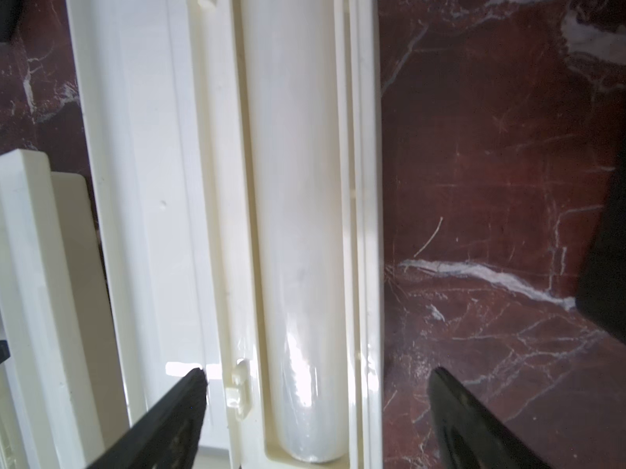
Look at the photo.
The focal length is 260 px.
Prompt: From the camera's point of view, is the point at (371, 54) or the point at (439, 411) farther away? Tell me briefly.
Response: The point at (371, 54) is further away.

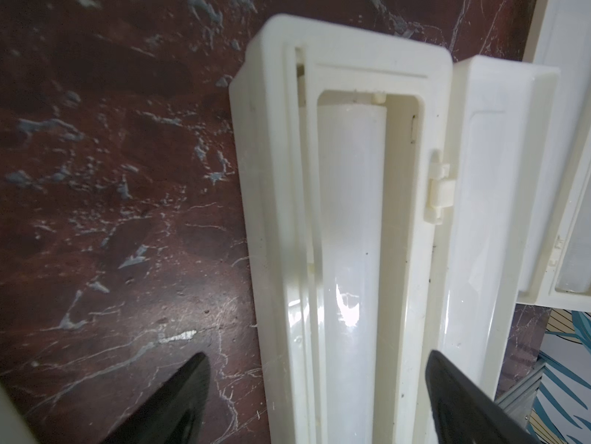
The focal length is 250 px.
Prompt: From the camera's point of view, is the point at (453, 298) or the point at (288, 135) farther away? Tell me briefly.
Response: The point at (453, 298) is further away.

